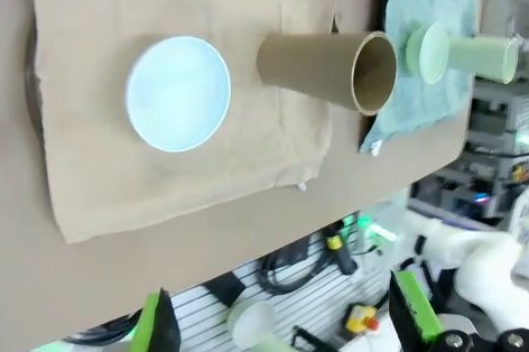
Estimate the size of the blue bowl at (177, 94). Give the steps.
Physical size ≈ 11.5 cm
Edges: (177, 37), (177, 151)
Size in the image = 151 - 37 = 114 px
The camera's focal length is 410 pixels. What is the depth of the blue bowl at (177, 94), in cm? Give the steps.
Depth = focal length * physical size / size in the image = 410 * 11.5 / 114 = 41.4 cm
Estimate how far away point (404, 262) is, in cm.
106.6
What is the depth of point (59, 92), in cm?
32.9
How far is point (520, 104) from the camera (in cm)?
216.2
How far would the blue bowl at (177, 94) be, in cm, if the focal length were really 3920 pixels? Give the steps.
Depth = focal length * physical size / size in the image = 3920 * 11.5 / 114 = 395.4 cm
